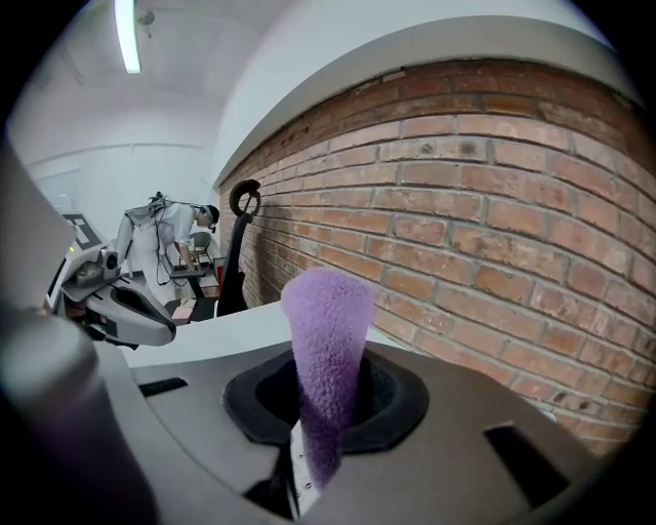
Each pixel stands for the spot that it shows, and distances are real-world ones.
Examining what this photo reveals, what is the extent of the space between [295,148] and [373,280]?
2.026ft

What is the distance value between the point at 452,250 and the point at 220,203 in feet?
9.403

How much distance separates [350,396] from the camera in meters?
0.063

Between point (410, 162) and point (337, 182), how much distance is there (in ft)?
0.706

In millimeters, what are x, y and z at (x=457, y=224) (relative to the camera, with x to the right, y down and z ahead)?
(243, -70, 240)

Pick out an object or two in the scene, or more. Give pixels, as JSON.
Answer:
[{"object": "person", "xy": [182, 235]}]

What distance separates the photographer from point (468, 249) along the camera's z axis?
230 mm

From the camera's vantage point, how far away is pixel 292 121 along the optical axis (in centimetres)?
56.6

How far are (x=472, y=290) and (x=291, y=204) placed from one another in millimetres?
650

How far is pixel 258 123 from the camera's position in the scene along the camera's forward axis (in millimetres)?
520

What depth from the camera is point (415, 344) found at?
31.4cm

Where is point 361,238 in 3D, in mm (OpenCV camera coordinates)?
(85, -59, 399)

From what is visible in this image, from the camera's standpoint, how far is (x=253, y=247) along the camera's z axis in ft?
3.338

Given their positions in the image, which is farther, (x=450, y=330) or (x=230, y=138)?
(x=230, y=138)

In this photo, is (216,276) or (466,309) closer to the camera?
(466,309)

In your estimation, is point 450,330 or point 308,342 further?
point 450,330

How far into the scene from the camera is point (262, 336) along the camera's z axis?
326mm

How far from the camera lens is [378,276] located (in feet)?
1.228
